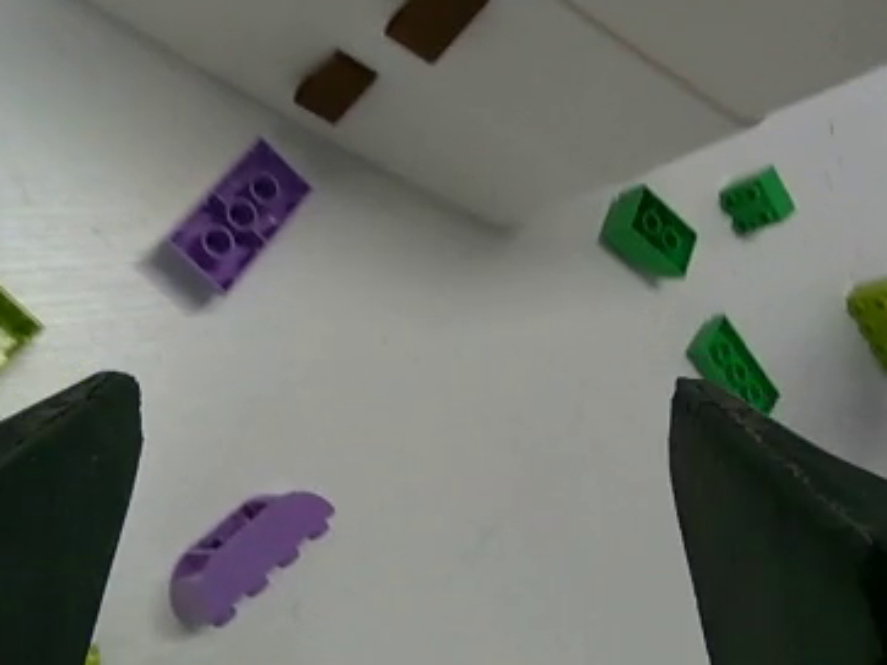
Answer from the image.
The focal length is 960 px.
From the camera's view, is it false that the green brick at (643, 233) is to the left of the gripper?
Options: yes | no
yes
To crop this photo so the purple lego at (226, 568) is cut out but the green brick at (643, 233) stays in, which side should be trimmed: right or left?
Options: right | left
left
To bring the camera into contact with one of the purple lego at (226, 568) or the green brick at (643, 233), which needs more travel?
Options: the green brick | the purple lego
the green brick
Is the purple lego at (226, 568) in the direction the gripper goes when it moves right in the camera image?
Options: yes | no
no
